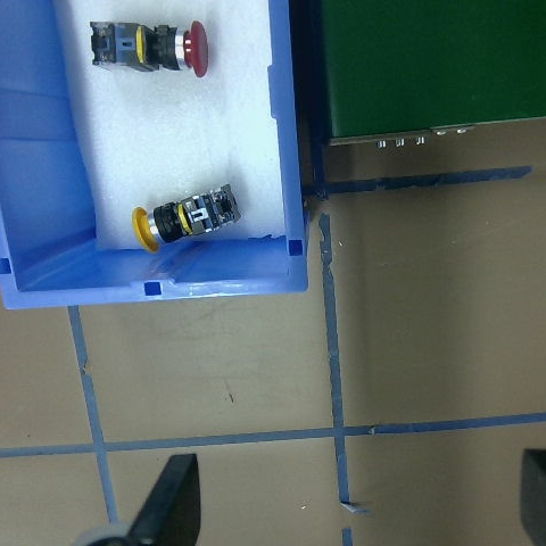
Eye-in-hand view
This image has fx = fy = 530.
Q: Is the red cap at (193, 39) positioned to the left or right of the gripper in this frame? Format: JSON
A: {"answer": "left"}
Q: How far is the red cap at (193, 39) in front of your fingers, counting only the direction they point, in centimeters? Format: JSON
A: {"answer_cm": 24.5}
